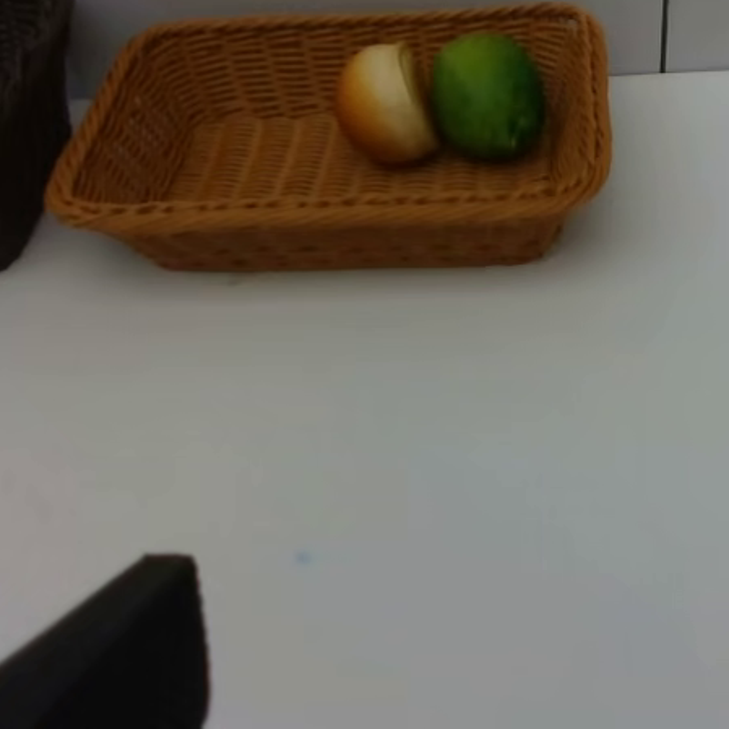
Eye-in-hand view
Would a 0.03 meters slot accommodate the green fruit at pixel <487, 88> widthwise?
No
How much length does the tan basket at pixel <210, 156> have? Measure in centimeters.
Approximately 27.7 centimeters.
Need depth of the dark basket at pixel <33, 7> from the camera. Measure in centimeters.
It's about 56.4 centimeters away.
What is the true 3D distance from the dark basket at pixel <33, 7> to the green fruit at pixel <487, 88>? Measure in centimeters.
About 27.0 centimeters, straight-line.
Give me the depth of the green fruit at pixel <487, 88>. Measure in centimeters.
Approximately 52.2 centimeters.
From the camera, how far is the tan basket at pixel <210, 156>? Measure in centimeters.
I'd say 58.5 centimeters.
